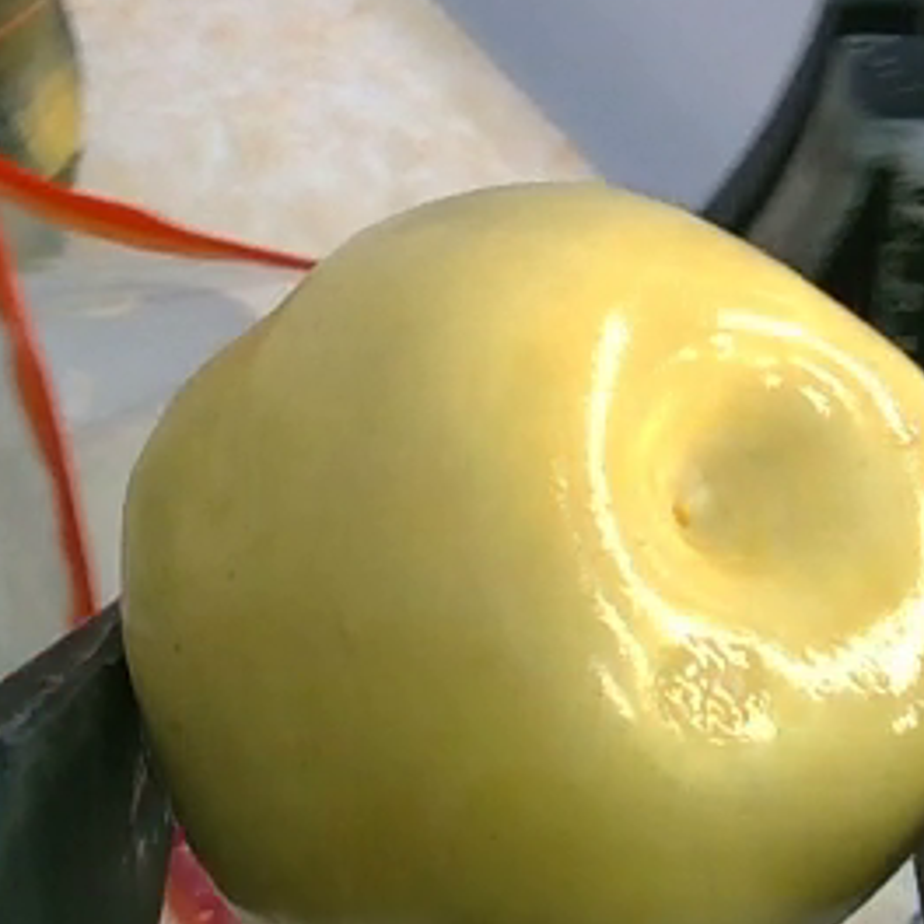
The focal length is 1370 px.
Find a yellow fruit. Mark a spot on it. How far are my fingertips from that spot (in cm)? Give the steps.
Where the fingertips would meet: at (548, 626), depth ≈ 14.9 cm
Yellow fruit: at (565, 603), depth ≈ 9.7 cm
Forward = object depth - fingertip depth = 9.7 - 14.9 = -5.2 cm
Right of the fingertips ≈ 0.1 cm
Down from the fingertips ≈ -0.8 cm
Total distance = √(forward² + right² + down²) = √((-5.2)² + 0.1² + (-0.8)²) = 5.3 cm
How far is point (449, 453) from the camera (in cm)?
10.0
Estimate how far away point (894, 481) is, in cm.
10.9
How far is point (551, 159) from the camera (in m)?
0.74
